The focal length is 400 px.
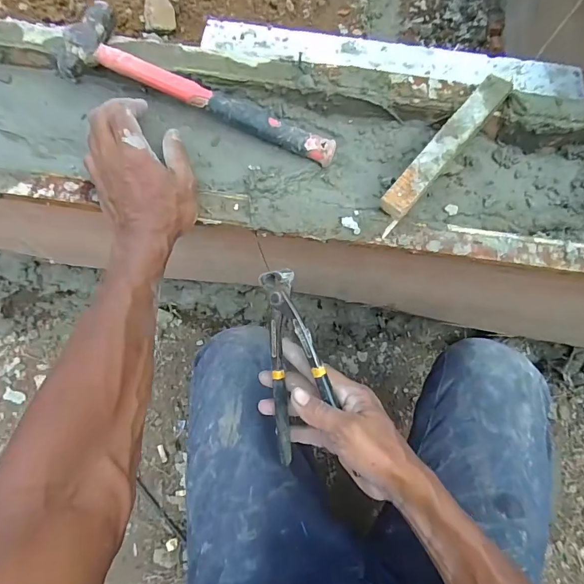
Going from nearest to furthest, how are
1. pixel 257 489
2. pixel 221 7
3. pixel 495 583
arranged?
pixel 495 583, pixel 257 489, pixel 221 7

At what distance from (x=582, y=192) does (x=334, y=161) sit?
29.9 centimetres

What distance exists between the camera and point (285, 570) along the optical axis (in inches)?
16.62

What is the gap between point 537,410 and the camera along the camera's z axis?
449 mm

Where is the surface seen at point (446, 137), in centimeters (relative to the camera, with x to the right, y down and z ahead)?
(16.8, -16.9, 43.4)

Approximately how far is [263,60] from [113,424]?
1.391 feet

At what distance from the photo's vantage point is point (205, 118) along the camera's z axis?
1.596ft

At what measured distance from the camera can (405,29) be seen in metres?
1.008

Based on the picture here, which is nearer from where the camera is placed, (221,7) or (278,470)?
(278,470)

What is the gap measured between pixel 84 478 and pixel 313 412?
19.9 cm

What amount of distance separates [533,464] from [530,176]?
0.333m

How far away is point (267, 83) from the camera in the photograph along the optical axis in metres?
0.463

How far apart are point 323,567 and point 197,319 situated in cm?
50.2

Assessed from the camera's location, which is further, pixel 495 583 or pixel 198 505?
pixel 198 505

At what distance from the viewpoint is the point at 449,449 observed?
1.455ft

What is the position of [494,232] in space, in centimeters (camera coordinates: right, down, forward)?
(22.4, -6.5, 43.9)

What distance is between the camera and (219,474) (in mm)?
459

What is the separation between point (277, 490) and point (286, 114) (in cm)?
44.7

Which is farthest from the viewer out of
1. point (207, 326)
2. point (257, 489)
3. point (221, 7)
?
point (221, 7)

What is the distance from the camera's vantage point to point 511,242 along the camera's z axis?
439 mm

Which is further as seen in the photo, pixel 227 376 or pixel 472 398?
pixel 227 376

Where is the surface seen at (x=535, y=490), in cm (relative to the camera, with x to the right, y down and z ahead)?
(25.7, 21.0, 41.4)

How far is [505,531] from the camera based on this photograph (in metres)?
0.396
